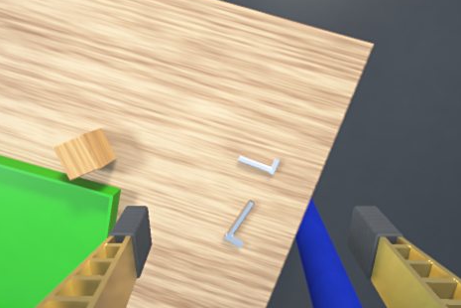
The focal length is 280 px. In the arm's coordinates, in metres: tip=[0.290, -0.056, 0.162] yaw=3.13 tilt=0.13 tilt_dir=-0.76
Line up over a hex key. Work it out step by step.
Hex key: pixel (261, 165)
Where the gripper would land: (251, 131)
Gap right in the image ≈ 0.011 m
Gap up in the image ≈ -0.039 m
Image right, in the arm's axes = (cos(yaw), sin(yaw)) = (cos(3.13), sin(3.13)) = (-1.000, 0.012)
Image up, in the arm's axes = (-sin(yaw), cos(yaw)) = (-0.012, -1.000)
Move = gap right × image right + gap up × image up = 0.011 × (-1.000, 0.012) + (-0.039) × (-0.012, -1.000) = (-0.011, 0.039) m
New position = tip + move = (0.290, -0.056) + (-0.011, 0.039) = (0.279, -0.017) m
Length of the move = √((-0.011)² + 0.039²) = 0.041 m
Lined up already (within 0.02 m)? 0.041 ≥ 0.02, so no
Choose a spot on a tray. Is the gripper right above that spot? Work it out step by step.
Tray: pixel (2, 231)
Where the gripper would land: (251, 131)
Gap right in the image ≈ -0.341 m
Gap up in the image ≈ -0.147 m
Image right, in the arm's axes = (cos(yaw), sin(yaw)) = (cos(3.13), sin(3.13)) = (-1.000, 0.012)
Image up, in the arm's axes = (-sin(yaw), cos(yaw)) = (-0.012, -1.000)
Move = gap right × image right + gap up × image up = -0.341 × (-1.000, 0.012) + (-0.147) × (-0.012, -1.000) = (0.343, 0.143) m
New position = tip + move = (0.290, -0.056) + (0.343, 0.143) = (0.633, 0.087) m
Length of the move = √(0.343² + 0.143²) = 0.372 m
Lined up (within 0.02 m)? 0.372 ≥ 0.02, so no
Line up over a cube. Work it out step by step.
Cube: pixel (84, 153)
Where the gripper would land: (251, 131)
Gap right in the image ≈ -0.179 m
Gap up in the image ≈ -0.019 m
Image right, in the arm's axes = (cos(yaw), sin(yaw)) = (cos(3.13), sin(3.13)) = (-1.000, 0.012)
Image up, in the arm's axes = (-sin(yaw), cos(yaw)) = (-0.012, -1.000)
Move = gap right × image right + gap up × image up = -0.179 × (-1.000, 0.012) + (-0.019) × (-0.012, -1.000) = (0.179, 0.017) m
New position = tip + move = (0.290, -0.056) + (0.179, 0.017) = (0.469, -0.039) m
Length of the move = √(0.179² + 0.017²) = 0.180 m
Lined up already (within 0.02 m)? 0.180 ≥ 0.02, so no
